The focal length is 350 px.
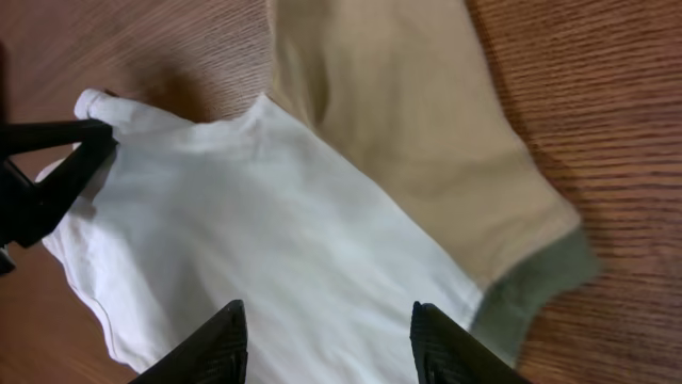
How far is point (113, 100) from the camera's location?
9.25 inches

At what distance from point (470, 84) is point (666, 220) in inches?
2.74

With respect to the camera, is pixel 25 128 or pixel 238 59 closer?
pixel 238 59

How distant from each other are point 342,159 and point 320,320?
0.082m

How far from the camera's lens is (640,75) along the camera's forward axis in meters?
0.097

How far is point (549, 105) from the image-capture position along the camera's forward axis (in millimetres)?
109

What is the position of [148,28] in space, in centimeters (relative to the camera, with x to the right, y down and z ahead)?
(-11.9, -10.2, 21.6)

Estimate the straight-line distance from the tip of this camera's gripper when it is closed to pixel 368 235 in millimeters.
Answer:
61

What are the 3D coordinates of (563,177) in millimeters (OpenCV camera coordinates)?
(72, -4, 110)

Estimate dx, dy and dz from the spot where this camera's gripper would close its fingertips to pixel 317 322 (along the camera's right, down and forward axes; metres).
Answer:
(-0.010, 0.032, 0.080)

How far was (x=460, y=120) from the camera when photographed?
124mm

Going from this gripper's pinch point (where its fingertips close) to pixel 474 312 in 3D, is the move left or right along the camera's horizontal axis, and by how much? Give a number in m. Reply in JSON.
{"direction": "right", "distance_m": 0.052}

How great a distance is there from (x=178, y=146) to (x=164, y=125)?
0.016 m

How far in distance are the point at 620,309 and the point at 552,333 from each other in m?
0.022

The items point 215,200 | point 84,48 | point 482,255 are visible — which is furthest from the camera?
point 84,48

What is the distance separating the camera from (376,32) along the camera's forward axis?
0.135m

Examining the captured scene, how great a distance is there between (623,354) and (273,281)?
0.148 metres

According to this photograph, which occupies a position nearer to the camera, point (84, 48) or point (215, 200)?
point (215, 200)

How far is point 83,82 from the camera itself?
0.271 metres

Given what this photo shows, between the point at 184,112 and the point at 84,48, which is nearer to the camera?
the point at 184,112

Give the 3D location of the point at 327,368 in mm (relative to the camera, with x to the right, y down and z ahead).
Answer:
(-5, 90, 175)

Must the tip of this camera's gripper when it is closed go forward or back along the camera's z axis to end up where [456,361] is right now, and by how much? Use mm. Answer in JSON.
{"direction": "back", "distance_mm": 30}

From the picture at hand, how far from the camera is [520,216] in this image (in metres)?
0.118

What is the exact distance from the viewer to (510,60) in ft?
0.371

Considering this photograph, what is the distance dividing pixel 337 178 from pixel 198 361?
4.04 inches

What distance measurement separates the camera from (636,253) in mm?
102

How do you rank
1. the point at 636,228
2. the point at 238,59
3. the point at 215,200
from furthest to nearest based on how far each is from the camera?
the point at 215,200
the point at 238,59
the point at 636,228
